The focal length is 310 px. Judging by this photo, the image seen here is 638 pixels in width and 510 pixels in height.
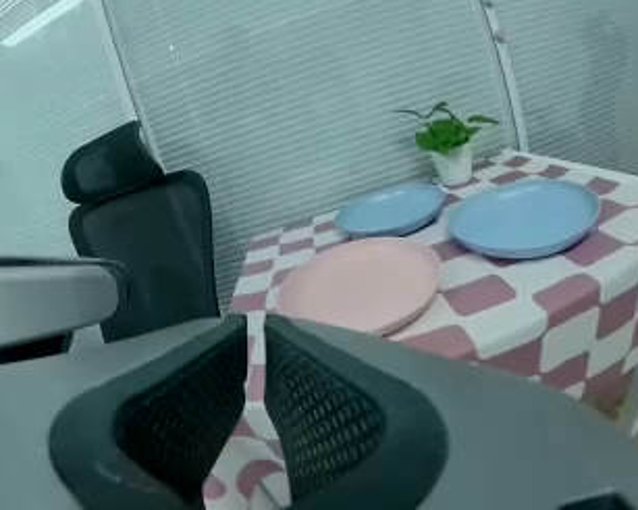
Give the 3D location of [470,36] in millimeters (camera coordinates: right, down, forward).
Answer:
(485, -602, 759)

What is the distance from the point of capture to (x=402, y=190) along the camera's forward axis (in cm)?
79.3

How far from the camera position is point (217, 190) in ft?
2.914

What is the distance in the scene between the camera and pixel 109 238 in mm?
778

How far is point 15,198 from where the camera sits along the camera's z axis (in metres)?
0.809

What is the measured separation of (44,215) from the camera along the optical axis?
845mm

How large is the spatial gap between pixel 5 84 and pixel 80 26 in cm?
38.9

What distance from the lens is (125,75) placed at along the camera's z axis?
0.691 meters

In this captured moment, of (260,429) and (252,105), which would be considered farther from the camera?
(252,105)

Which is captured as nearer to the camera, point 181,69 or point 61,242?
point 181,69

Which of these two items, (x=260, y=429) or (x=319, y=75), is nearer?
(x=260, y=429)

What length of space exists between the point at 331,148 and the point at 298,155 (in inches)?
3.86

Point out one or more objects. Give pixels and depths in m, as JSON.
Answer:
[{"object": "small potted plant", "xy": [445, 136], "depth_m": 0.732}]

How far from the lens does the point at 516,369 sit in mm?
372

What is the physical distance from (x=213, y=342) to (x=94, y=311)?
0.159 ft

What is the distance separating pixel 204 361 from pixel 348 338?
4.5cm

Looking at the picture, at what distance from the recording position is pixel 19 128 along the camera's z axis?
0.706 metres

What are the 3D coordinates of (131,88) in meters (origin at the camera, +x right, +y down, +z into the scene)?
(-0.545, -0.468, 0.716)
